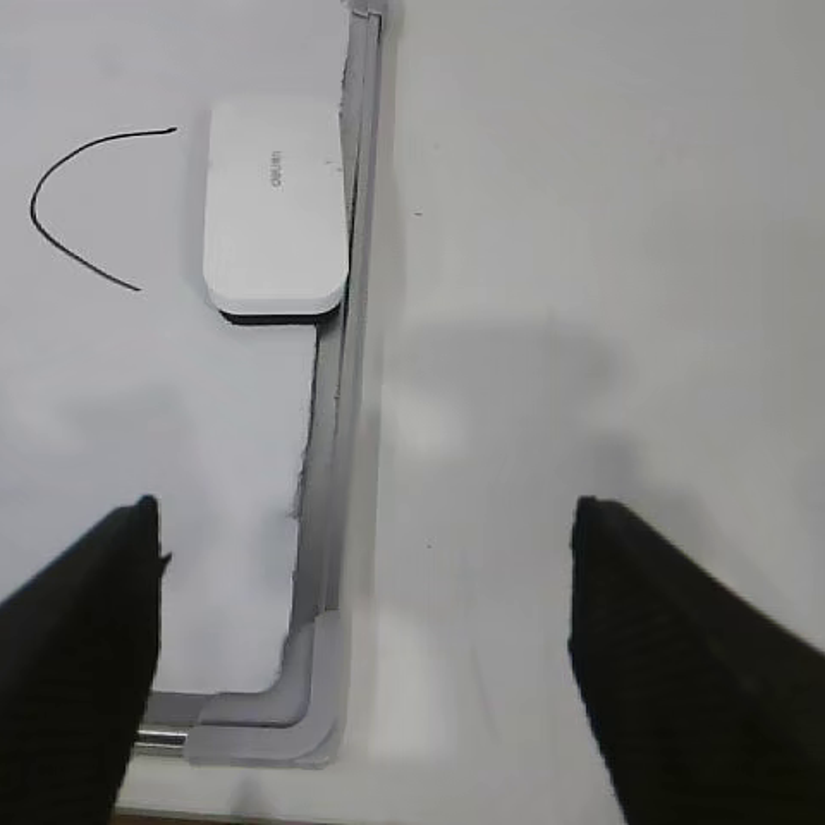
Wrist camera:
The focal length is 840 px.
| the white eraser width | 60 millimeters |
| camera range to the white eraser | 369 millimeters |
